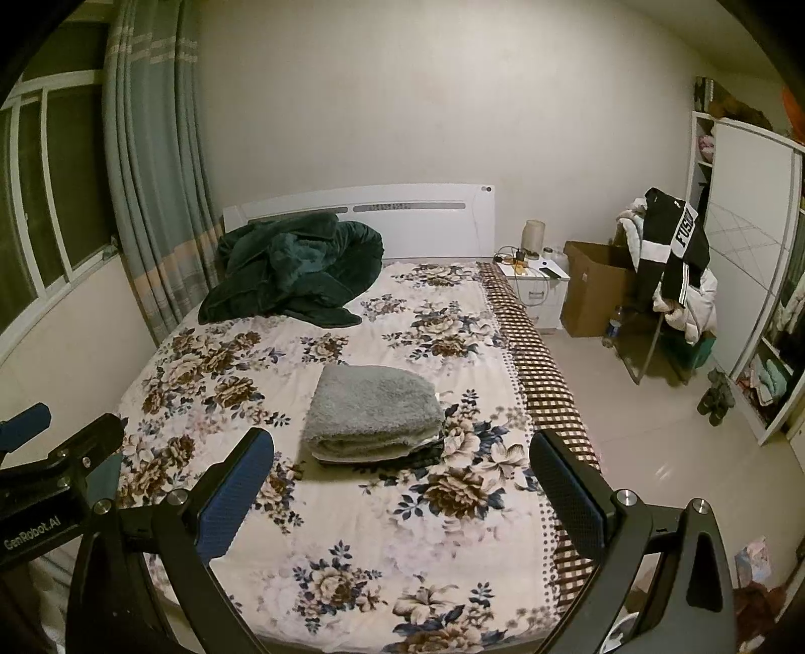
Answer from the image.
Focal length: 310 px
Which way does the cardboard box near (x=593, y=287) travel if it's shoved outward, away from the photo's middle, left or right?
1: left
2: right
2
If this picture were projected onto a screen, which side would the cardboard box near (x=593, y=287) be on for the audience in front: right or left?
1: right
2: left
1
